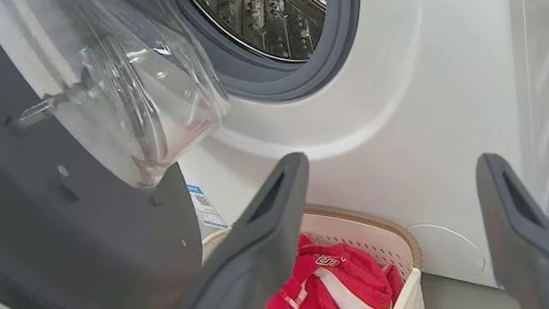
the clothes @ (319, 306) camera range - 516 mm
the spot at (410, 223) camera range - 526 mm
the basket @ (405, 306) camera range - 428 mm
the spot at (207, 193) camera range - 780 mm
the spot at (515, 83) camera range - 327 mm
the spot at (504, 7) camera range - 292 mm
